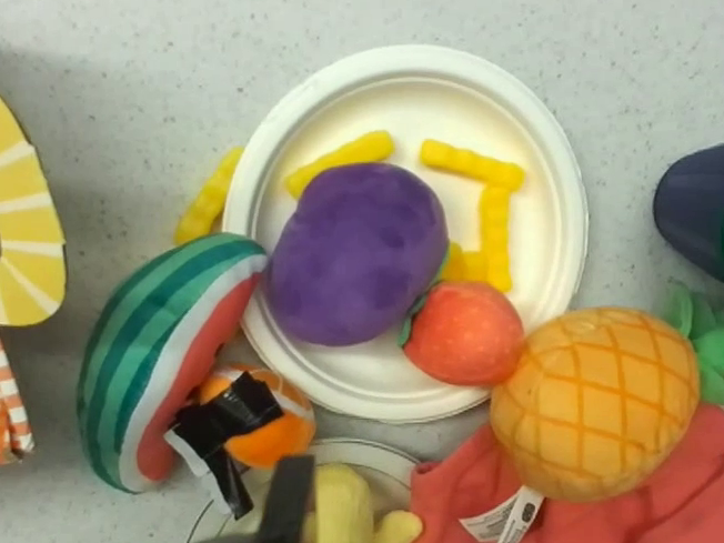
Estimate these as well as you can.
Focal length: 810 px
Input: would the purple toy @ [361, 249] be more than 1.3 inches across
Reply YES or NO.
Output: YES
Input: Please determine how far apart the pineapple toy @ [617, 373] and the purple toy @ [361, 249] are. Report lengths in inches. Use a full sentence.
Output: The 3D distance between the pineapple toy @ [617, 373] and the purple toy @ [361, 249] comes to 4.8 inches.
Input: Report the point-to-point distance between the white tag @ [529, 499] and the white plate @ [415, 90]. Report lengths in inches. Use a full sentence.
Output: In the real scene, the white tag @ [529, 499] and the white plate @ [415, 90] are separated by 7.7 inches, point to point.
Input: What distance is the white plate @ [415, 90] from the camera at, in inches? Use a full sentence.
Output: Relative to the camera, the white plate @ [415, 90] sits at a depth of 14.3 inches.
